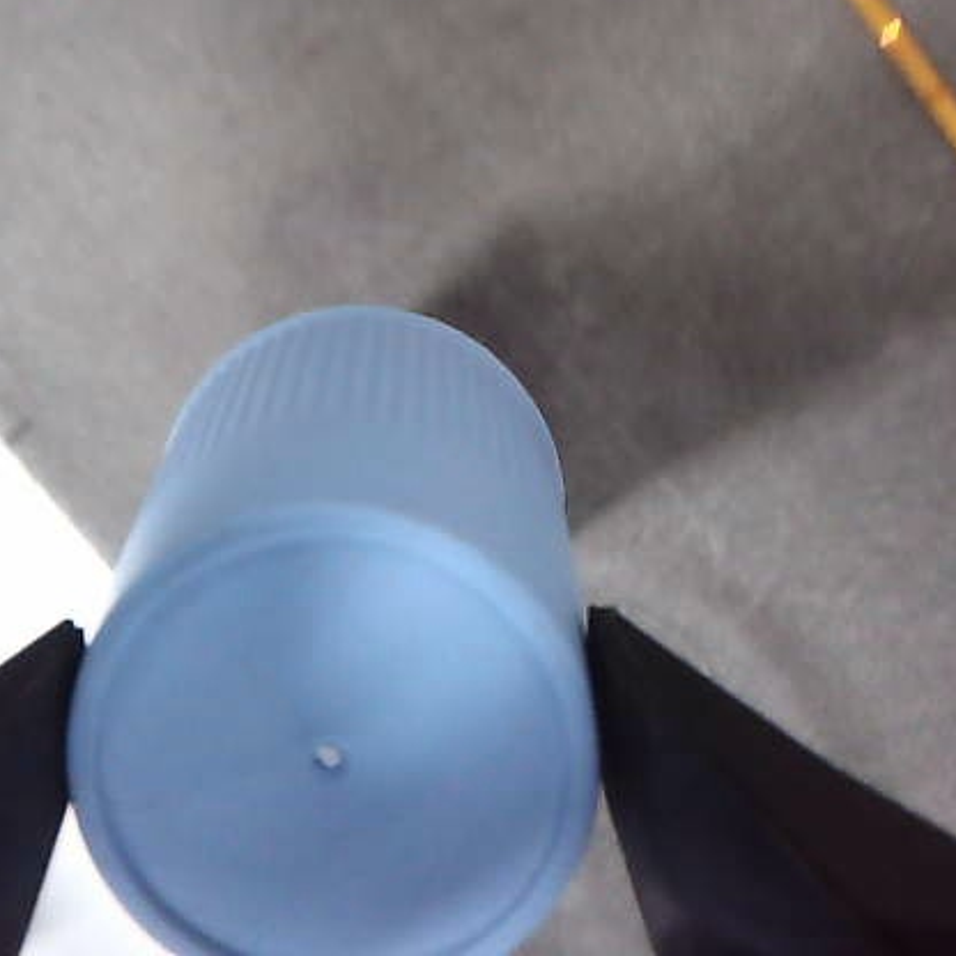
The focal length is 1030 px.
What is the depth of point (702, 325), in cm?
28.7
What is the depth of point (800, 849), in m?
0.075
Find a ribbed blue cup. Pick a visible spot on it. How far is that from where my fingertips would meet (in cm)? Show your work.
Where the fingertips would meet: pixel (339, 650), depth ≈ 12.3 cm
Ribbed blue cup: pixel (329, 748), depth ≈ 11.1 cm
Ahead = object depth − fingertip depth = 11.1 − 12.3 = -1.2 cm
Right of the fingertips ≈ -0.1 cm
Down from the fingertips ≈ 0.7 cm
Total distance = √(ahead² + right² + down²) = √((-1.2)² + (-0.1)² + 0.7²) = 1.4 cm
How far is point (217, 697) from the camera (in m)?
0.109
